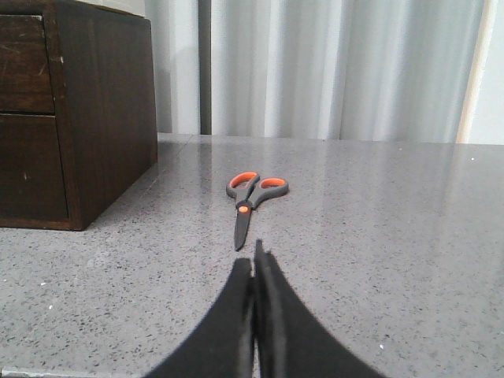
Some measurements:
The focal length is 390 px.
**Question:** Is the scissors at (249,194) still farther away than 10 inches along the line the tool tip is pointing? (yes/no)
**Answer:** yes

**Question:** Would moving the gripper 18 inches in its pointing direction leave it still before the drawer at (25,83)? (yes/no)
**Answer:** no

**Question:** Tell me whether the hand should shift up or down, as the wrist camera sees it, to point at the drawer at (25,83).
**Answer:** up

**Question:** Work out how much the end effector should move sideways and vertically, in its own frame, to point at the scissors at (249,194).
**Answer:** left by 0.2 inches, down by 4.4 inches

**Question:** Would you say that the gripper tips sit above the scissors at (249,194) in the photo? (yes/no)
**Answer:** no

